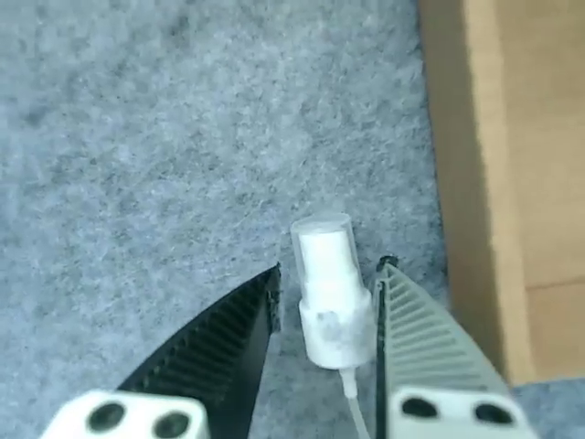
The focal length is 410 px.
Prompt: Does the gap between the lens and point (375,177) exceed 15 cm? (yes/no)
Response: no

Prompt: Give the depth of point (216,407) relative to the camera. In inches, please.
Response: 3.2 in from the camera.

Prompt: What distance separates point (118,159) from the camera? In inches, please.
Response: Close to 5.0 in.

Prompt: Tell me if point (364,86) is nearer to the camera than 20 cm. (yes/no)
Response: yes

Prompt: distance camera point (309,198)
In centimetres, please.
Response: Estimated at 12.5 cm.

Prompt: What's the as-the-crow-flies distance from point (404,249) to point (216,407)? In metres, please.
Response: That's roughly 0.073 m.

